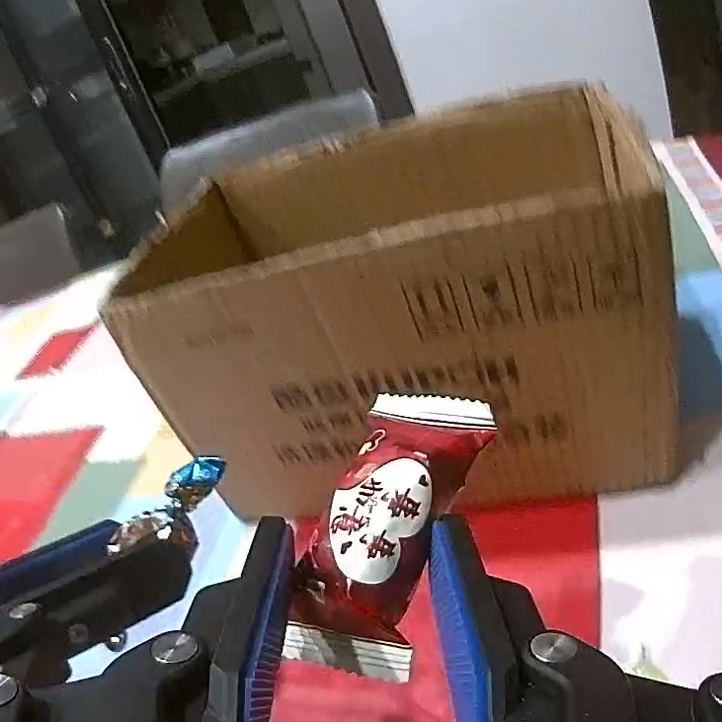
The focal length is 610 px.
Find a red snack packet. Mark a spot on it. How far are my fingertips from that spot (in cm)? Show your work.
Where the fingertips would meet: at (365, 535), depth ≈ 12.9 cm
Red snack packet: at (364, 559), depth ≈ 11.6 cm
Ahead = object depth − fingertip depth = 11.6 − 12.9 = -1.3 cm
Right of the fingertips ≈ 0.0 cm
Down from the fingertips ≈ 0.1 cm
Distance = √(ahead² + right² + down²) = √((-1.3)² + 0.0² + 0.1²) = 1.3 cm
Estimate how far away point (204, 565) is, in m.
0.320
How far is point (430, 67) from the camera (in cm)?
126.7
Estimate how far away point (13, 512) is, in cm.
42.5
